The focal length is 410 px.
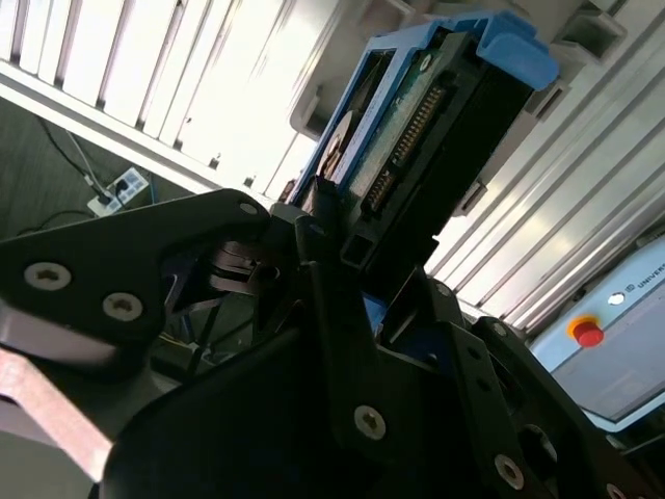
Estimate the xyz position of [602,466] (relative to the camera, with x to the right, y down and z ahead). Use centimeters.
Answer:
(5.6, 4.5, 8.4)

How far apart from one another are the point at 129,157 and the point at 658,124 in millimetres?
530

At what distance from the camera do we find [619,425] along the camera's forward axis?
23.04 inches

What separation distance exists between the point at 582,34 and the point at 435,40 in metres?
0.293

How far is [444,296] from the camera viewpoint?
12.3 cm

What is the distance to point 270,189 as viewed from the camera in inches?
17.52

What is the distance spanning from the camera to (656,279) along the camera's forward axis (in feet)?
1.470

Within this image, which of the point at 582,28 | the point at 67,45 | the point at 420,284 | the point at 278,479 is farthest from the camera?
the point at 67,45

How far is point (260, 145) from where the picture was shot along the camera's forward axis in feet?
1.376

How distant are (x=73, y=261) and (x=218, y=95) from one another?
1.186ft

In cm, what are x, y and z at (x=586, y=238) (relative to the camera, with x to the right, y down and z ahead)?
(29.2, -1.0, 46.7)

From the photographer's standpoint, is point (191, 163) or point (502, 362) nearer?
point (502, 362)

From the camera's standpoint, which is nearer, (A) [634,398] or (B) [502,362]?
(B) [502,362]

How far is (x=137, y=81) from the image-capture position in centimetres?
38.9

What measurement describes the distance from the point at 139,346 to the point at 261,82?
366 mm

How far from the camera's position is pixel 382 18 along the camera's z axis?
0.341 metres

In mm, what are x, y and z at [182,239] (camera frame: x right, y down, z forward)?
(-32, -2, 89)

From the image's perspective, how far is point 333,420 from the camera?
0.205ft

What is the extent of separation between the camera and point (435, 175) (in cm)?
11.2

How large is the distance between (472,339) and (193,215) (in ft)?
0.241

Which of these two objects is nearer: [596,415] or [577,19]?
[577,19]

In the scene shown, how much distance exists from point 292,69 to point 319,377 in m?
0.362

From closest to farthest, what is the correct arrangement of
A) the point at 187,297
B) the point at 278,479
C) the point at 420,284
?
1. the point at 278,479
2. the point at 187,297
3. the point at 420,284
